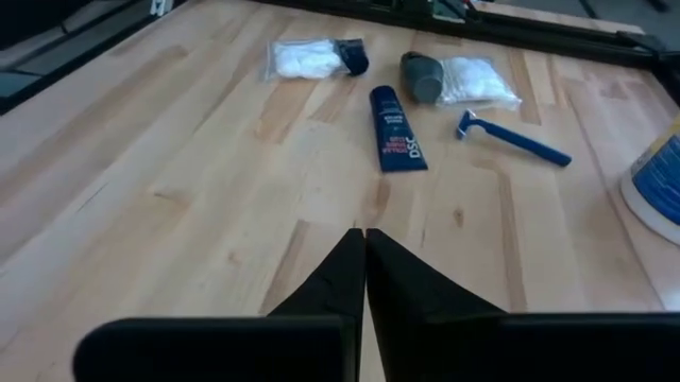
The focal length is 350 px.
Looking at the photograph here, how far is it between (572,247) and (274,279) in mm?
237

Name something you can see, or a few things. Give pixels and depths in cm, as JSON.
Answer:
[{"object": "dark tube", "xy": [396, 126], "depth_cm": 34.1}, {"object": "grey bottle", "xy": [422, 77], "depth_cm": 37.4}, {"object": "white packet", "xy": [479, 79], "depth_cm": 40.6}, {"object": "blue razor", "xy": [514, 138], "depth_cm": 35.2}, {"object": "dark cap", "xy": [353, 56], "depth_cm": 42.3}]

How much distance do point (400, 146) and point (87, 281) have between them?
26.9cm

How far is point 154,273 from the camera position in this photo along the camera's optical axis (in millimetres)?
239

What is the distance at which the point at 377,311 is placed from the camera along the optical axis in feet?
0.29

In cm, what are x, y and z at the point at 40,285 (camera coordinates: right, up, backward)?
(-19.6, -6.5, -22.7)

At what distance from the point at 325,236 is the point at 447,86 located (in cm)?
24.5

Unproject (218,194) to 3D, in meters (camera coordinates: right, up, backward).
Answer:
(-0.100, -0.005, -0.290)

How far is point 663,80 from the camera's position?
1.566ft

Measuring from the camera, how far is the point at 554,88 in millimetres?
450

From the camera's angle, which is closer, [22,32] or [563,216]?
[563,216]

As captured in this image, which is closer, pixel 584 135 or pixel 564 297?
pixel 564 297

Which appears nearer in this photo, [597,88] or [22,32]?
[597,88]

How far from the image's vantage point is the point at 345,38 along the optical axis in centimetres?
50.6

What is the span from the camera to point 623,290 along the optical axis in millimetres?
255

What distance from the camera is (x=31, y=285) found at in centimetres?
22.6

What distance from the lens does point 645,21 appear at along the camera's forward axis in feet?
9.51

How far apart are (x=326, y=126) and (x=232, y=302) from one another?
20.1 centimetres
